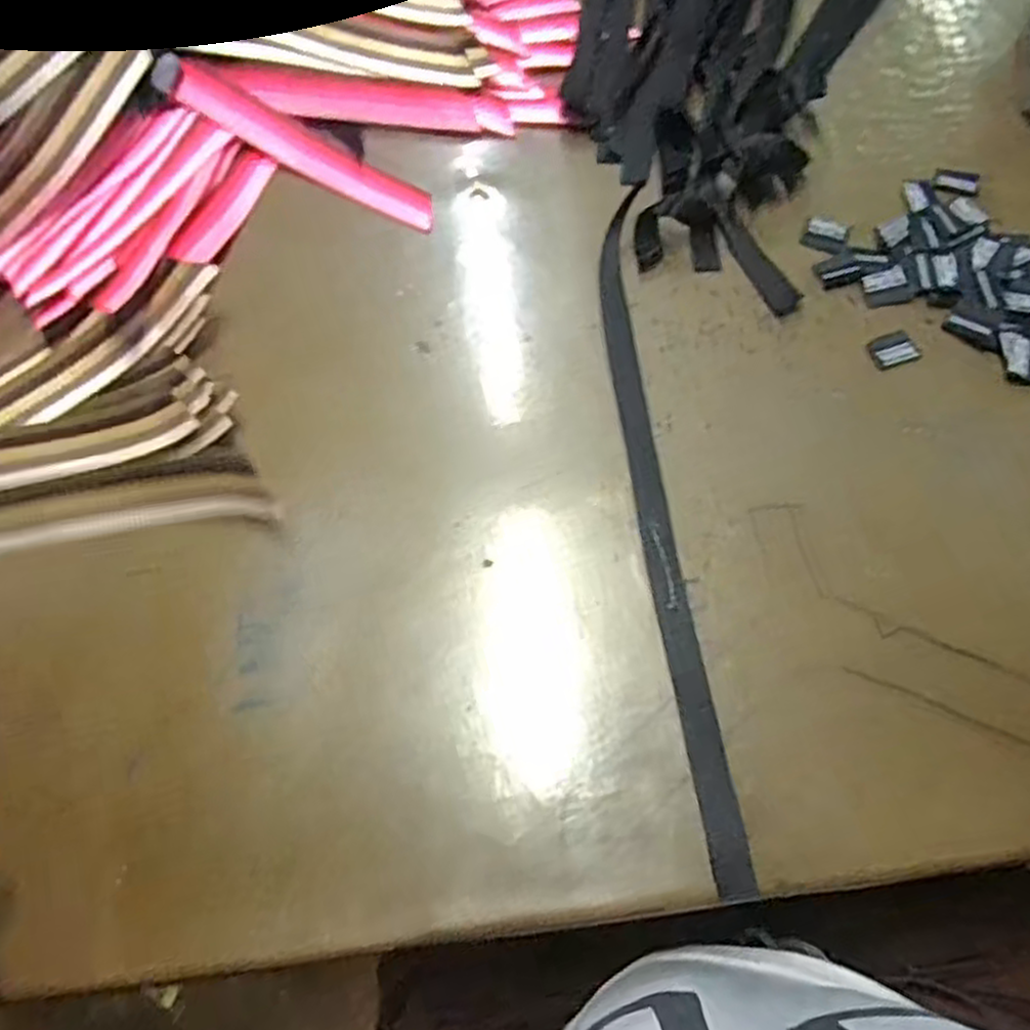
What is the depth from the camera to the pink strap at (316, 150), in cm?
45.7
